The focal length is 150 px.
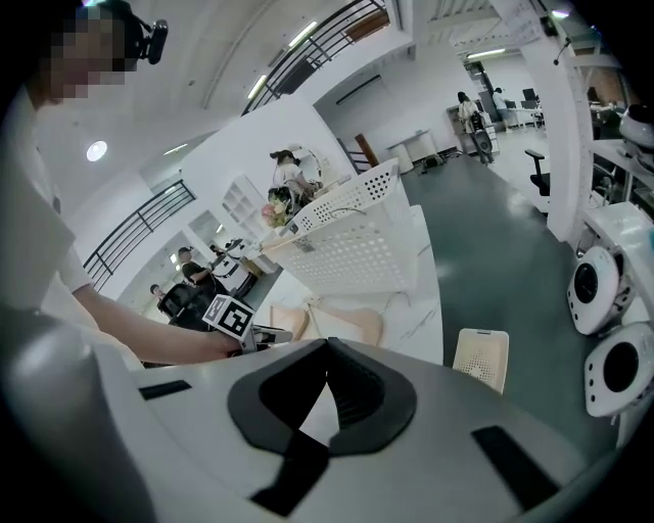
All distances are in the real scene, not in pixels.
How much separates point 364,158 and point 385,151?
0.853 m

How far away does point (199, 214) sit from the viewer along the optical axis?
3418mm

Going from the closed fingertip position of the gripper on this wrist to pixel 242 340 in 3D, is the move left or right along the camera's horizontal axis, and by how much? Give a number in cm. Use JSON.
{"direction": "left", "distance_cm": 15.4}

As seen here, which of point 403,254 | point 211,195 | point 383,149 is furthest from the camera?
point 383,149

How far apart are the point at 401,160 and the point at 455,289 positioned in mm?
3516

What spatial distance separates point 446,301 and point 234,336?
46.63 inches

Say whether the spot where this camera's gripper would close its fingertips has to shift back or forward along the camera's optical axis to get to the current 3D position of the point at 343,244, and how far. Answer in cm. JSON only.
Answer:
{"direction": "forward", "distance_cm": 15.7}

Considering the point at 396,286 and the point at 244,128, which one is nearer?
the point at 396,286

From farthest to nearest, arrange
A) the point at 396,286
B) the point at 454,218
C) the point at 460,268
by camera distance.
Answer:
the point at 454,218 > the point at 460,268 > the point at 396,286

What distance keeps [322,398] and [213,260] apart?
15.321 ft

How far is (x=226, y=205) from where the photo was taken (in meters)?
2.825

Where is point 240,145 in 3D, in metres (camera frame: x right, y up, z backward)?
(-1.412, 1.902, -1.936)

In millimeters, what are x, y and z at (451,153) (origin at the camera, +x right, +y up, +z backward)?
(2836, 2538, -2555)

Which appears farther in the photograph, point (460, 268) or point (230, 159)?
point (230, 159)

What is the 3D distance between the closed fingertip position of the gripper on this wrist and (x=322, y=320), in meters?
0.311

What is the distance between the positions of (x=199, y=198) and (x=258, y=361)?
4.778 m

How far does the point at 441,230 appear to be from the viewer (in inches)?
54.35

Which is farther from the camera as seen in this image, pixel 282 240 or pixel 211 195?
pixel 211 195

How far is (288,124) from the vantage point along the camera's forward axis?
157.9 centimetres

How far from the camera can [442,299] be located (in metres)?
0.922

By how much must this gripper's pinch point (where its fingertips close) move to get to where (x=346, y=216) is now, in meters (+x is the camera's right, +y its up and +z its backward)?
(0.033, 0.120, -0.104)

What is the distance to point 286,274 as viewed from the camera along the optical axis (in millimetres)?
771

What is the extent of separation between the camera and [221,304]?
255 mm

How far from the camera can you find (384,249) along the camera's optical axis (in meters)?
0.240

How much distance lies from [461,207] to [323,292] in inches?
76.85

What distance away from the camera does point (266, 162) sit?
2.058 meters

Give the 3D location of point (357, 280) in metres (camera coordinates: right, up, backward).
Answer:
(0.063, -0.038, -0.336)
